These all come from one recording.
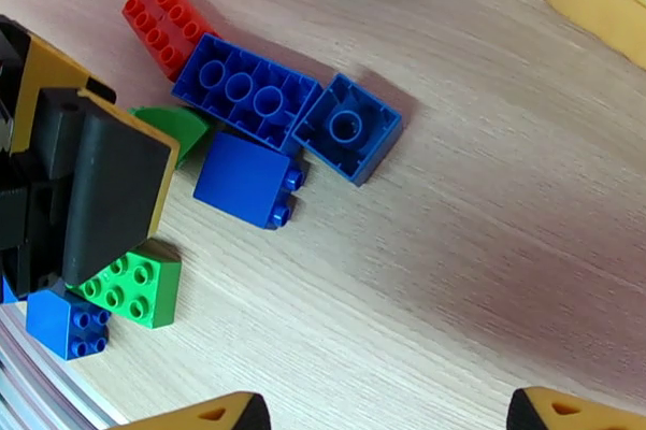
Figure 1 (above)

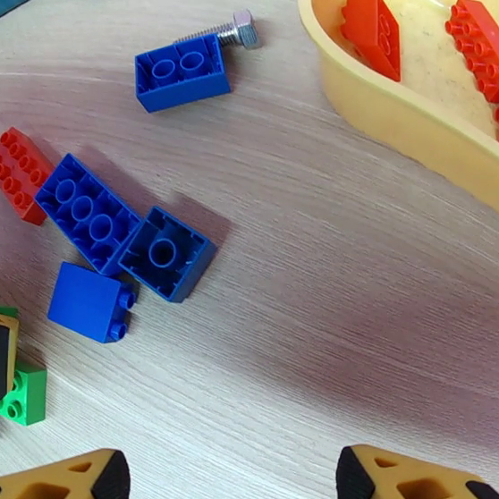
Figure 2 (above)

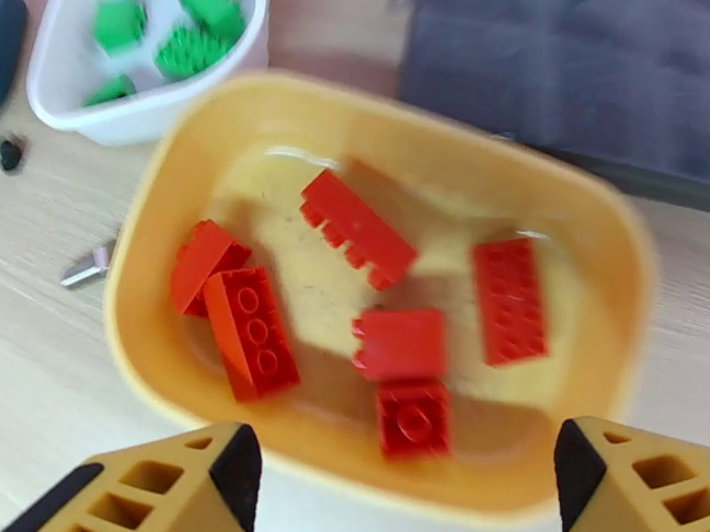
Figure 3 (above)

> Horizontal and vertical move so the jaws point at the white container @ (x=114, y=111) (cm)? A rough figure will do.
15 centimeters left, then 4 centimeters up
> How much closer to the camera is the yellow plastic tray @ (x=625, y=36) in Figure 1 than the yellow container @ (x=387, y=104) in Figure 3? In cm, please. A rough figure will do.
4 centimeters
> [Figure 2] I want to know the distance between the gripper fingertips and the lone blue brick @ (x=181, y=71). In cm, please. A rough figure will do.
18 centimeters
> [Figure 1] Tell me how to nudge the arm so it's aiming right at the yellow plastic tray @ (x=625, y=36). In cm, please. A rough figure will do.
10 centimeters right, then 7 centimeters up
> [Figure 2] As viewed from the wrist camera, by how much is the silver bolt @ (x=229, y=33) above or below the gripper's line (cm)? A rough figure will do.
13 centimeters up
